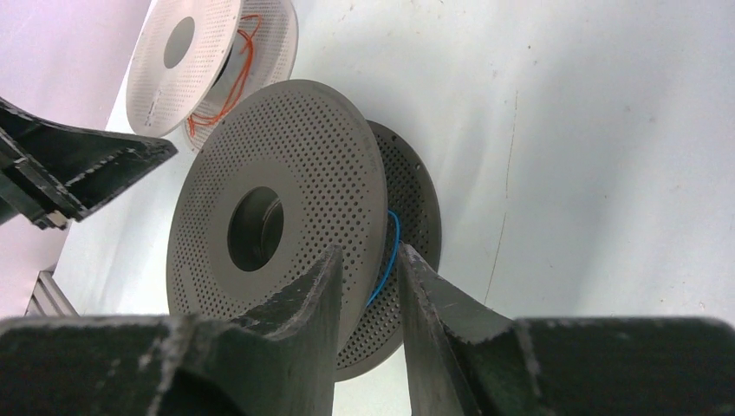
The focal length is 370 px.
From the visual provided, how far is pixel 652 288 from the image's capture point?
16.8 centimetres

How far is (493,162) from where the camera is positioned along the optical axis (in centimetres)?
22.4

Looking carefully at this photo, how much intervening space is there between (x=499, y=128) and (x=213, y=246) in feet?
0.664

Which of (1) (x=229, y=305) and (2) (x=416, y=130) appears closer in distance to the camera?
(1) (x=229, y=305)

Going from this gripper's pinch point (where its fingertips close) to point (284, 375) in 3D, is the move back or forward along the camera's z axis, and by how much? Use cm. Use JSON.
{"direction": "back", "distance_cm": 9.4}

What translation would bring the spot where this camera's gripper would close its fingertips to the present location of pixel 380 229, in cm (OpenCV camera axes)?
(0.6, -0.8, 3.1)

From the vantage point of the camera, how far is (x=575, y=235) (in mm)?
191

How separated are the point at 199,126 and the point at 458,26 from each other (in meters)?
0.309

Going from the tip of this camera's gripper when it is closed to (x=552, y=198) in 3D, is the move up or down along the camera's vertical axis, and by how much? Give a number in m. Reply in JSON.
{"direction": "up", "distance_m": 0.023}

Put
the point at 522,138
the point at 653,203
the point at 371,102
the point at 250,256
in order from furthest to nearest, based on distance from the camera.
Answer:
the point at 371,102, the point at 250,256, the point at 522,138, the point at 653,203

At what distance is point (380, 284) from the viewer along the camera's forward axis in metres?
0.235

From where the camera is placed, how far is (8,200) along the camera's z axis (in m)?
0.230

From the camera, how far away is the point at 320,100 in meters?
0.223

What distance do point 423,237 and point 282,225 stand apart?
0.095 meters

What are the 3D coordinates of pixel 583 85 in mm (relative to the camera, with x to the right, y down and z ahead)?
(117, -69, 204)

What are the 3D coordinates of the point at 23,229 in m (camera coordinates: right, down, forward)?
(-0.573, 0.032, 0.610)

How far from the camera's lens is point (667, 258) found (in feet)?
0.548

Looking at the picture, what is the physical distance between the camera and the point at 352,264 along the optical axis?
0.185m

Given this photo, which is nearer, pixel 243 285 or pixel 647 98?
pixel 647 98

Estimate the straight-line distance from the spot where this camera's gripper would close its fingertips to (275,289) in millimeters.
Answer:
89

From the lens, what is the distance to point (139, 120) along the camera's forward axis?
14.64 inches

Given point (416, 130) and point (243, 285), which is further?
point (416, 130)

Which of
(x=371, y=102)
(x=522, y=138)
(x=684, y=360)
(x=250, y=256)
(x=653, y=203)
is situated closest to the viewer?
(x=684, y=360)

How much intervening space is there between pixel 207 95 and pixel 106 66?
37.0 centimetres

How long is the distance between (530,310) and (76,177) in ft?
1.006

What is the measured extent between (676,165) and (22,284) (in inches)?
34.51

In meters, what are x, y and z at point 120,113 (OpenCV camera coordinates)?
(-0.396, -0.154, 0.586)
